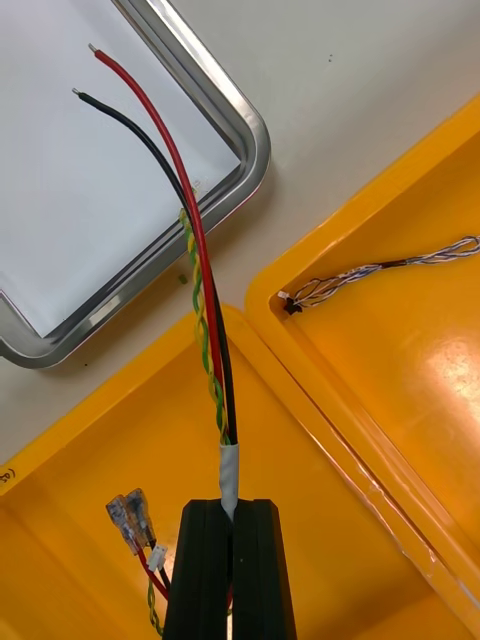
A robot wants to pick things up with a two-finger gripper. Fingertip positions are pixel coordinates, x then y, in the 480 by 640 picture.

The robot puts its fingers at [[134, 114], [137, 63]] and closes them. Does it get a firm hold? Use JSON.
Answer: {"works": false, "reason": "slips"}

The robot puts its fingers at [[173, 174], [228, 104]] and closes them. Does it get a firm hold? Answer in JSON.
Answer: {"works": false, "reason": "off_balance"}

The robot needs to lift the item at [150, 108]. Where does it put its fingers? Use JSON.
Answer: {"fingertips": [[128, 114], [161, 85]]}

